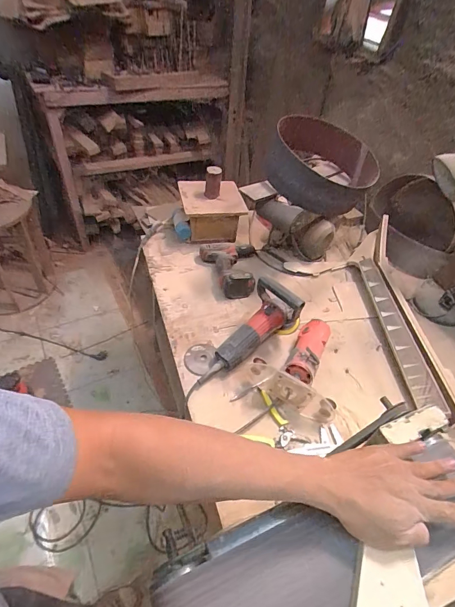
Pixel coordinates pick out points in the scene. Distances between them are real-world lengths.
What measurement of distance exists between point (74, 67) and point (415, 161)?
1745 millimetres

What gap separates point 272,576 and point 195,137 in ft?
6.77

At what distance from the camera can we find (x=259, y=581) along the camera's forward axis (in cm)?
34.0

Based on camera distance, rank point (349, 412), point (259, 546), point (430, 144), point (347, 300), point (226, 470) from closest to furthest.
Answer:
point (226, 470) → point (259, 546) → point (349, 412) → point (347, 300) → point (430, 144)

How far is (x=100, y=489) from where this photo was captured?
286 mm

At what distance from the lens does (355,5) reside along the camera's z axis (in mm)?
1150

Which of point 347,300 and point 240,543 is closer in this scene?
point 240,543

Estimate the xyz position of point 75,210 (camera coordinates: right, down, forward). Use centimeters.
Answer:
(-89.4, -54.7, 203.0)

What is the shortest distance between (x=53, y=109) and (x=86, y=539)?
1.79 m

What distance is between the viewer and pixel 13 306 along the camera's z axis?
177.1 cm

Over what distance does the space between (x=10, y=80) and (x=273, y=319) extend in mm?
1738

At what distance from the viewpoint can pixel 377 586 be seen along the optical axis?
1.103 feet

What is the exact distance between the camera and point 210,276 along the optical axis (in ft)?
3.39

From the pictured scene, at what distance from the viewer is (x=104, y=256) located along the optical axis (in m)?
2.03

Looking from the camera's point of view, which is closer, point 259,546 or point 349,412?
point 259,546

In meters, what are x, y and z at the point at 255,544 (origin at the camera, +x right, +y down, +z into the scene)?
(0.029, 0.252, 0.360)

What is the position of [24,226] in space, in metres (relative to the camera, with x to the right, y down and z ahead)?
(-1.049, -0.399, 1.783)

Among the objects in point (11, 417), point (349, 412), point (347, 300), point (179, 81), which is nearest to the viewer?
point (11, 417)

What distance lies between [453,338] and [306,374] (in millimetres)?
489

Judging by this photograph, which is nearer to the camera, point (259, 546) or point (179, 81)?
point (259, 546)

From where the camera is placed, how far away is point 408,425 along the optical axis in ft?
1.57

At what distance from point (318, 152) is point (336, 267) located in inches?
15.31

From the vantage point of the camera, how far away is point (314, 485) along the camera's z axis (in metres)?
0.34
